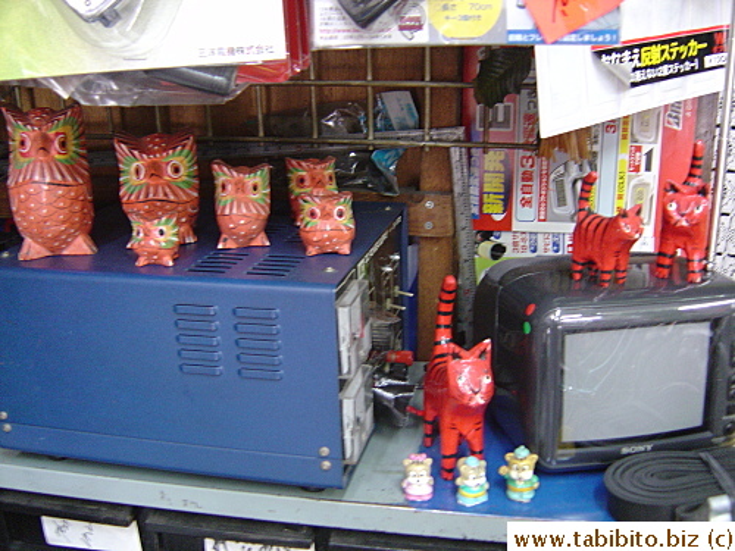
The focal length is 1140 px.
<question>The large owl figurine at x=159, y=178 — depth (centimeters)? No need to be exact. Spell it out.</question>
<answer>one hundred thirteen centimetres</answer>
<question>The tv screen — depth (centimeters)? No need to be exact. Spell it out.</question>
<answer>one hundred eight centimetres</answer>
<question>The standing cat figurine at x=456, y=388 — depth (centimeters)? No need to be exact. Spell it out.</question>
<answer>one hundred five centimetres</answer>
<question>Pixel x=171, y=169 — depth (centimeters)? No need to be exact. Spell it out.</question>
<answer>one hundred fourteen centimetres</answer>
